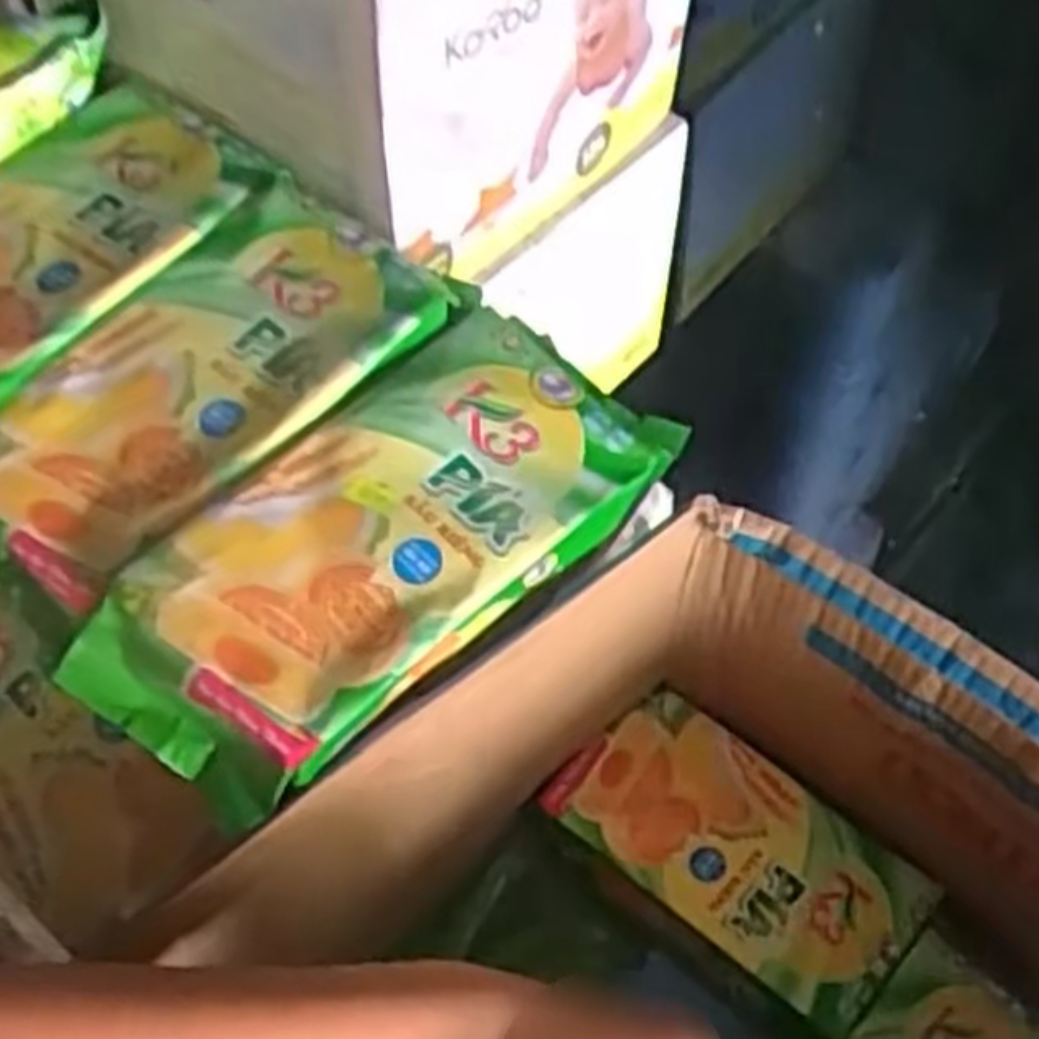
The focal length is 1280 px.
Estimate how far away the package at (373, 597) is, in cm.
54.0
